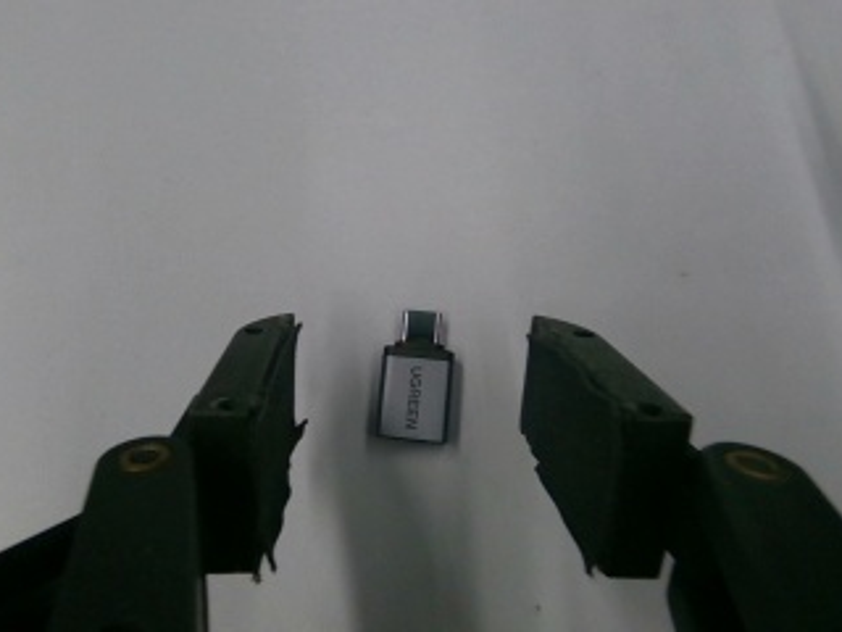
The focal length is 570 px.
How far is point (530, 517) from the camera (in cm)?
11.1
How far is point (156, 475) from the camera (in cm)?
6.2
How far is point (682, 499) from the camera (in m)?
0.069
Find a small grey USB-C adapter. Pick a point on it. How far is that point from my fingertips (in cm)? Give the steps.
Where the fingertips would meet: pixel (399, 359), depth ≈ 11.2 cm
Small grey USB-C adapter: pixel (414, 388), depth ≈ 11.4 cm
Forward = object depth - fingertip depth = 11.4 - 11.2 = 0.2 cm
Right of the fingertips ≈ 0.3 cm
Down from the fingertips ≈ 0.6 cm
Distance = sqrt(forward^2 + right^2 + down^2) = sqrt(0.2^2 + 0.3^2 + 0.6^2) = 0.7 cm
